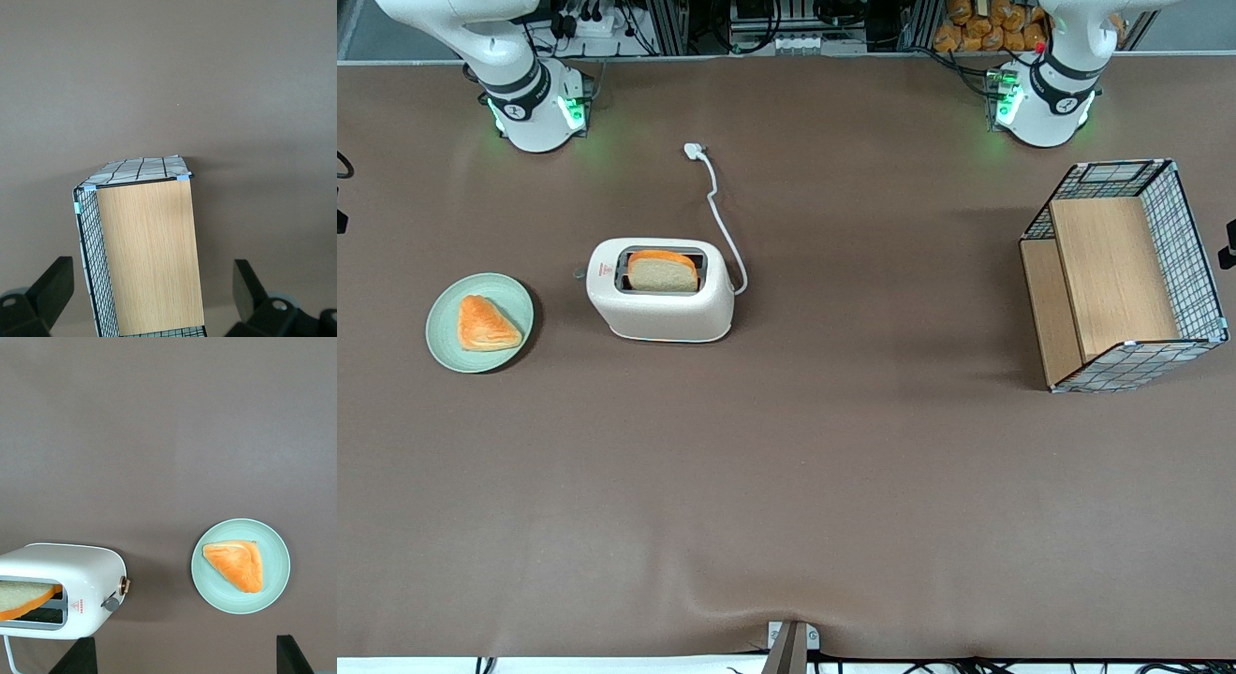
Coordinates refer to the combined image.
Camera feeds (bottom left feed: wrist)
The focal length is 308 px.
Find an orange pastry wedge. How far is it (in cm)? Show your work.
Pixel: (236, 564)
Edge pixels: (212, 566), (262, 566)
Apparent size = 262 - 212 = 50 px
Real size ≈ 10.0 cm
Distance = focal length × real size / apparent size = 308 × 10.0 / 50 = 61.6 cm
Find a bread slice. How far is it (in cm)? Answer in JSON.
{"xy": [10, 601], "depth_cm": 44.8}
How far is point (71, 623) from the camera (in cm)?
49.6
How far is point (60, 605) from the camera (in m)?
0.499
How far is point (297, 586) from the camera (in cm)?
64.1
